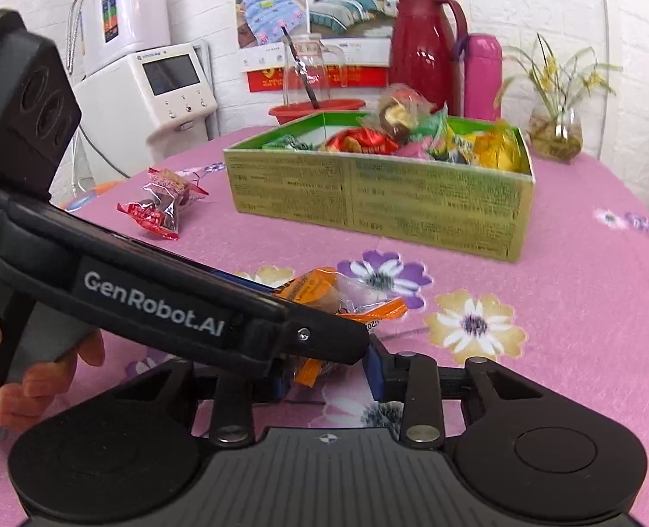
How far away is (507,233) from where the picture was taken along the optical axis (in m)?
0.21

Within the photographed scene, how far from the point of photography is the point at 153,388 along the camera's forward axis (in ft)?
0.24

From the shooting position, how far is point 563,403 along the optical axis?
0.06 m

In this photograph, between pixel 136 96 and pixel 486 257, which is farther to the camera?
pixel 136 96

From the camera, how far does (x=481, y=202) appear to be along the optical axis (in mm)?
207

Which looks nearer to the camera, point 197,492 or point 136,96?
point 197,492

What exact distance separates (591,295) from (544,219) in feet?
0.39

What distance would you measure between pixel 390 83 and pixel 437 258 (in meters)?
0.44

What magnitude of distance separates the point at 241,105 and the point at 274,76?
0.462ft

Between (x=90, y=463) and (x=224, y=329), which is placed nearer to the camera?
(x=90, y=463)

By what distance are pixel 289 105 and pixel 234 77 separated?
285 mm

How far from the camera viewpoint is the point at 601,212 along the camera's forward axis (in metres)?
0.28

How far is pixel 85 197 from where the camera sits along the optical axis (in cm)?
72.2

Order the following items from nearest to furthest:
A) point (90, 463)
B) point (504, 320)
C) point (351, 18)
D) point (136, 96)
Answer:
point (90, 463)
point (504, 320)
point (351, 18)
point (136, 96)

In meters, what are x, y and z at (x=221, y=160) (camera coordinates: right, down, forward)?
(-0.184, -0.182, 0.538)

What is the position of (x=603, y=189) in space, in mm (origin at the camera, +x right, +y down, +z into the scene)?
(397, -104, 330)

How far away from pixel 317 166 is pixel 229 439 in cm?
23.2

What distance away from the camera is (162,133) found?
2.246 feet

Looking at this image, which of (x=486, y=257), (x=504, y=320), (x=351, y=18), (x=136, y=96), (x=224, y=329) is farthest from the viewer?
(x=136, y=96)

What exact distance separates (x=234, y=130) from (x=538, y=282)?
84.5cm

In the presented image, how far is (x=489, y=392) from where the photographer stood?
69mm

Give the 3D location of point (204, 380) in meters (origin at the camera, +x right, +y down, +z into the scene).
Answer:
(-0.034, 0.034, 0.085)

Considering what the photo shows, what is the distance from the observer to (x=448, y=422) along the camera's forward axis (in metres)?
0.13
